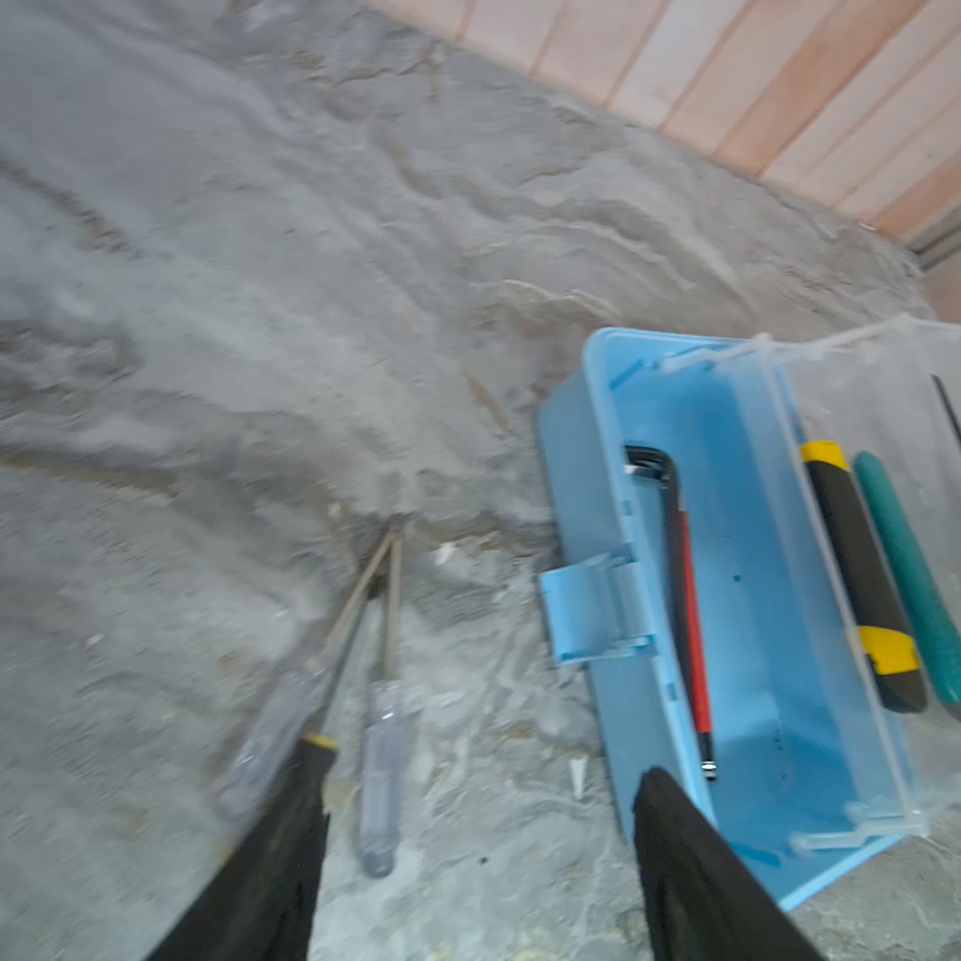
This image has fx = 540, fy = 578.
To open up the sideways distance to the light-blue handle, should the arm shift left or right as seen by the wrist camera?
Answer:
left
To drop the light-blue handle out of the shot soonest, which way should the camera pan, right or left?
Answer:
left
